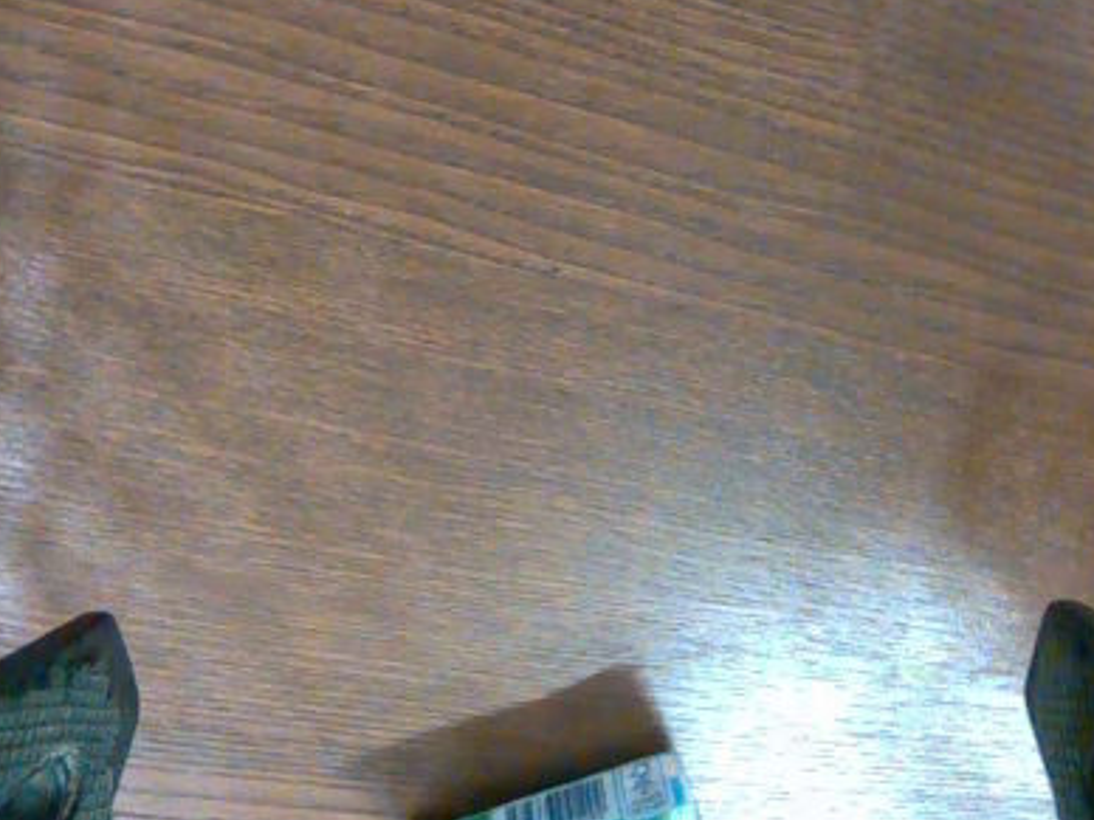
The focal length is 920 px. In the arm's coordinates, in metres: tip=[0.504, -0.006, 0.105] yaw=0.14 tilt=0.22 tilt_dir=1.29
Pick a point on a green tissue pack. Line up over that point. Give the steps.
Green tissue pack: pixel (627, 804)
Spot straight below the gripper: (538, 360)
Offset right in the picture ≈ 0.020 m
Offset up in the picture ≈ -0.108 m
Picture right, in the arm's axes = (cos(yaw), sin(yaw)) = (cos(0.14), sin(0.14)) = (0.990, 0.140)
Picture up, in the arm's axes = (-sin(yaw), cos(yaw)) = (-0.140, 0.990)
Move = offset right * picture right + offset up * picture up = 0.020 * (0.990, 0.140) + (-0.108) * (-0.140, 0.990) = (0.035, -0.104) m
Goal = tip + move = (0.504, -0.006) + (0.035, -0.104) = (0.539, -0.110) m
Distance to move = sqrt(0.035^2 + (-0.104)^2) = 0.110 m
Lined up already (within 0.02 m)? 0.110 >= 0.02, so no
